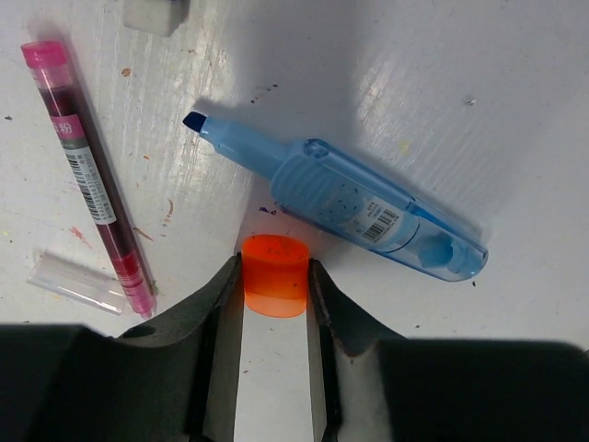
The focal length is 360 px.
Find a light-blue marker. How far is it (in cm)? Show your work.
Location: (354, 207)
Endpoints: (317, 225), (352, 157)
Span in pixels = sqrt((352 - 317)**2 + (225 - 157)**2) = 76 px
Actual span ~ 2.5 cm
Depth = focal length * actual span / span in pixels = 360 * 2.5 / 76 = 11.8 cm
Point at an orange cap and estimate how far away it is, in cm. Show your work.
Location: (274, 288)
Endpoints: (275, 235), (275, 317)
Span in pixels = 317 - 235 = 82 px
Actual span ~ 3.3 cm
Depth = focal length * actual span / span in pixels = 360 * 3.3 / 82 = 14.5 cm
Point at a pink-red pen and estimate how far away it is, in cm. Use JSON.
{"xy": [87, 175], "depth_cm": 11.9}
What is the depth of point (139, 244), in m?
0.147
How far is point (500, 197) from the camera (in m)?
0.128
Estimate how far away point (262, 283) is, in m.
0.136
